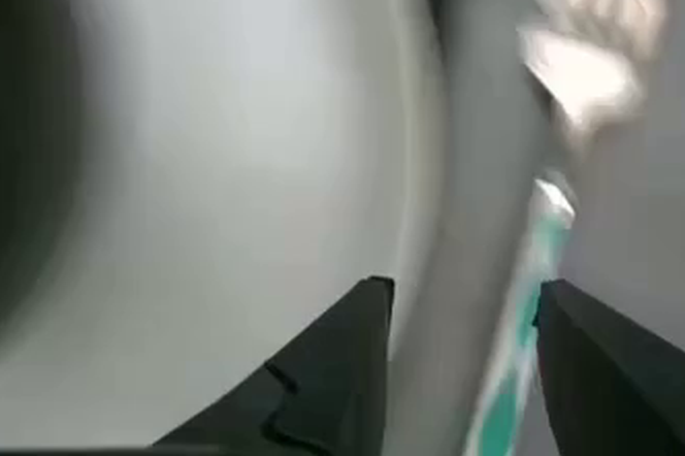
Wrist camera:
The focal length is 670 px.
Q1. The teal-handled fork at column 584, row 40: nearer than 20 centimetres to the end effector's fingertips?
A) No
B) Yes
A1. B) Yes

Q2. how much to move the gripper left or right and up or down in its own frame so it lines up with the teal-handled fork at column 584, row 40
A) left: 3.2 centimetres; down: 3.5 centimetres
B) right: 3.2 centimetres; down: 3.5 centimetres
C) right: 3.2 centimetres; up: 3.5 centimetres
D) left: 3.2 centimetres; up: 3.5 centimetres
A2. C) right: 3.2 centimetres; up: 3.5 centimetres

